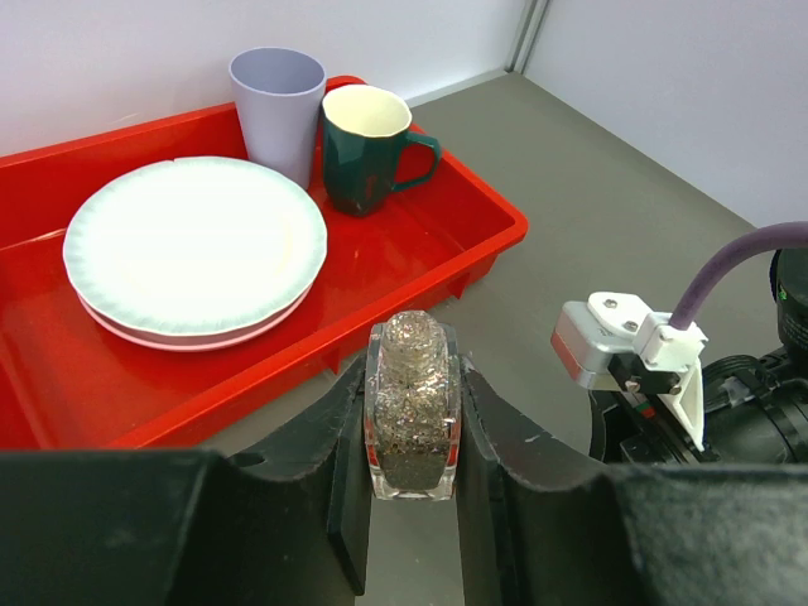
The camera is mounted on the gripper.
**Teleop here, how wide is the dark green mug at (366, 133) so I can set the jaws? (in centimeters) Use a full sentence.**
The width across the dark green mug at (366, 133) works out to 9.6 centimeters.

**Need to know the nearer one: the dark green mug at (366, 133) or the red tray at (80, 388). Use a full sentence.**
Of the dark green mug at (366, 133) and the red tray at (80, 388), the shallower in depth is the red tray.

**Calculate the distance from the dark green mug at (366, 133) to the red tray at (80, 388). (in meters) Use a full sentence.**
The actual distance between the dark green mug at (366, 133) and the red tray at (80, 388) is close to 0.327 meters.

